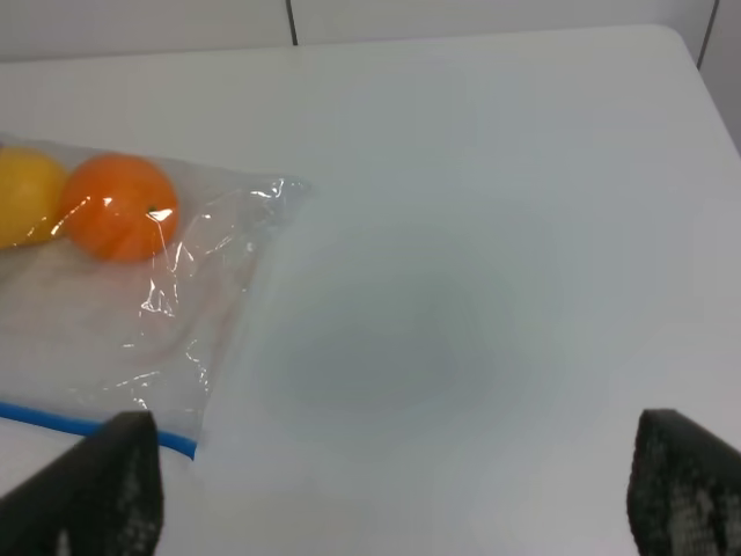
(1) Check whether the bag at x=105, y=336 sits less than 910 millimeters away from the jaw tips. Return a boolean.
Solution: True
